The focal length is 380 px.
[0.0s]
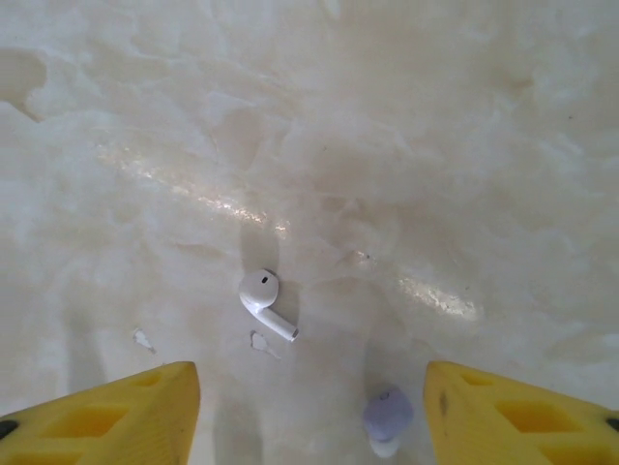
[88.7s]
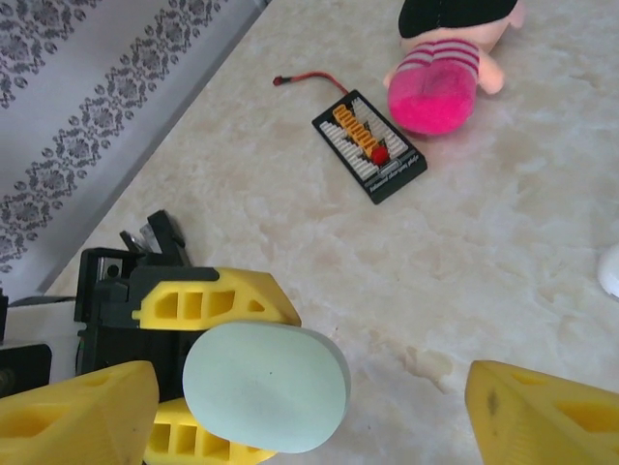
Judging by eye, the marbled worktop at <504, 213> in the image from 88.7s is 0.34m from the camera.
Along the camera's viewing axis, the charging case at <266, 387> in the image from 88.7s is 0.13m out.
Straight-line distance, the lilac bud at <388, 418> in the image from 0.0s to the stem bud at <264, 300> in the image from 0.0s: 0.07m.
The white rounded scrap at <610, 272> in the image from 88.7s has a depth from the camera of 0.27m.
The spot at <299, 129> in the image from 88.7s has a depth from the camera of 0.49m.
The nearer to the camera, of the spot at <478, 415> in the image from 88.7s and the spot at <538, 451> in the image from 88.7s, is the spot at <538, 451> in the image from 88.7s.
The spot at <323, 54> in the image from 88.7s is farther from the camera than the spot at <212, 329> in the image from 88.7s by 0.40m.
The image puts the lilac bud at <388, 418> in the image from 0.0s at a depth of 0.15m.
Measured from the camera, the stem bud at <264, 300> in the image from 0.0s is 0.15m away.
